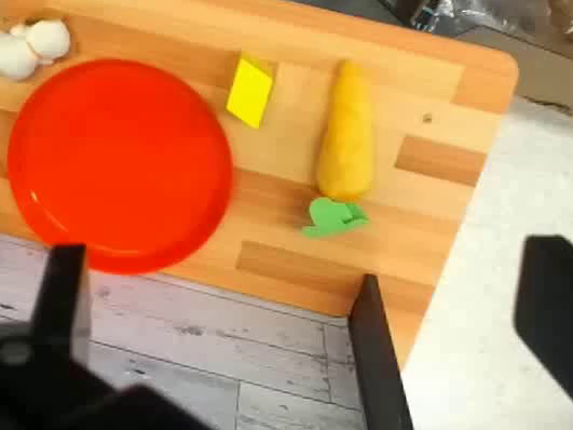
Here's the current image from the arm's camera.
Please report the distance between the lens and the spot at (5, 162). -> About 654 mm
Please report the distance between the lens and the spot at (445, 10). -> About 1101 mm
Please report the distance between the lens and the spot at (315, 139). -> About 634 mm
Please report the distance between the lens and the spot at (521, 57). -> About 850 mm
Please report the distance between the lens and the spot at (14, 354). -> About 107 mm
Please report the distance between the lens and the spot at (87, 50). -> About 615 mm
